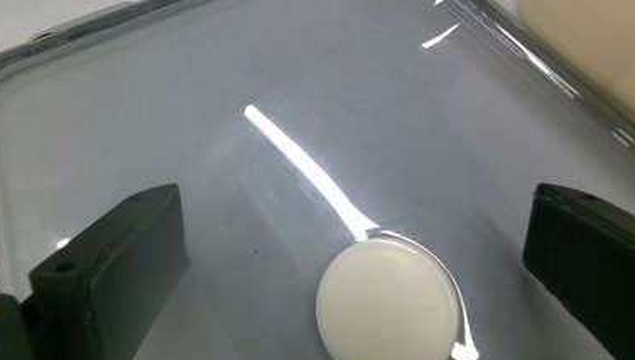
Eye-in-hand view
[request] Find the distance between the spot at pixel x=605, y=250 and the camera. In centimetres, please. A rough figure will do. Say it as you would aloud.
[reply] six centimetres
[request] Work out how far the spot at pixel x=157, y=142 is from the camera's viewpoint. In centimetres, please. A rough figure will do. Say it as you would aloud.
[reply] twelve centimetres
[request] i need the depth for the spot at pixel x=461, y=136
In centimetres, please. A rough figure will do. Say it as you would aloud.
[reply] twelve centimetres
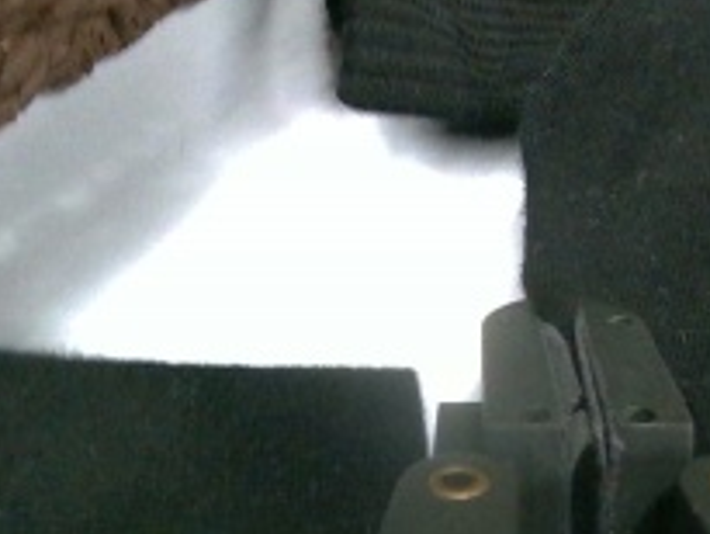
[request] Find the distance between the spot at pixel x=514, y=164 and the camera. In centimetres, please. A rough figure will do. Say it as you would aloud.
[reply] eleven centimetres
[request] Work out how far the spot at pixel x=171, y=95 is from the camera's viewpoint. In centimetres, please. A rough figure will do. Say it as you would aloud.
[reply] twelve centimetres
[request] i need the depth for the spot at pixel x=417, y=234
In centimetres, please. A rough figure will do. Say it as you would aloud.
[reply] twelve centimetres
